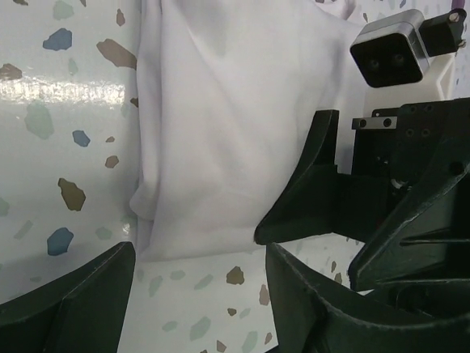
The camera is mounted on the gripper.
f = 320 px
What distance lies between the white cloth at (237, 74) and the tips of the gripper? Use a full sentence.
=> The straight-line distance between the gripper tips and the white cloth at (237, 74) is 115 millimetres.
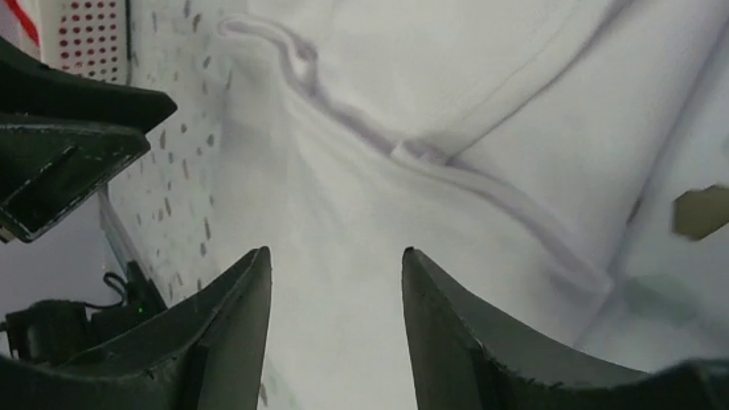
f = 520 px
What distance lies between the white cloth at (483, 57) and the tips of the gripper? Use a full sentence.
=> The straight-line distance between the gripper tips and the white cloth at (483, 57) is 86 millimetres.
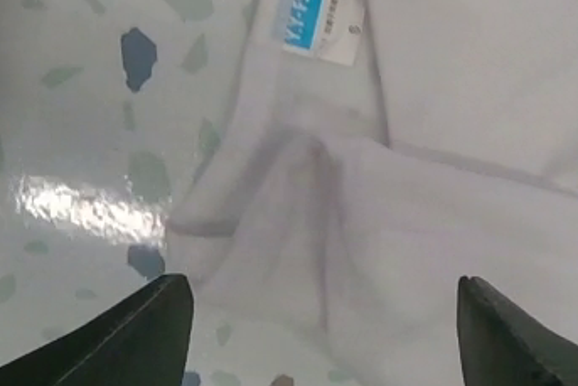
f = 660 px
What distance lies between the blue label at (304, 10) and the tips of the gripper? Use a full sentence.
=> The straight-line distance between the gripper tips and the blue label at (304, 10) is 120 millimetres.
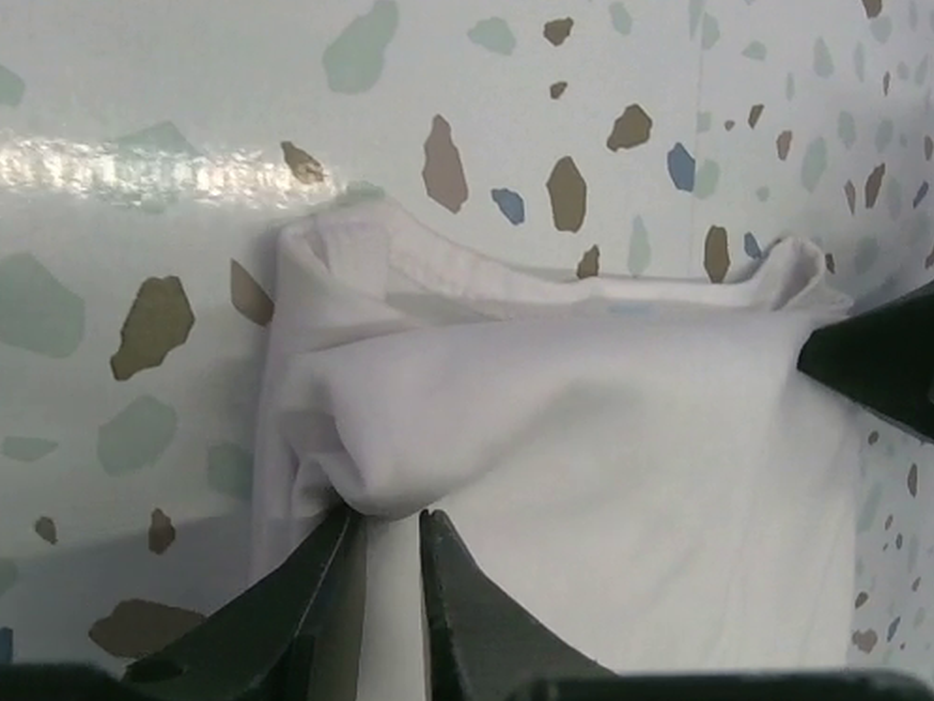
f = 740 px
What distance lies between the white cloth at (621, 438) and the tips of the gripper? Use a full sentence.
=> The straight-line distance between the gripper tips and the white cloth at (621, 438) is 74 millimetres.
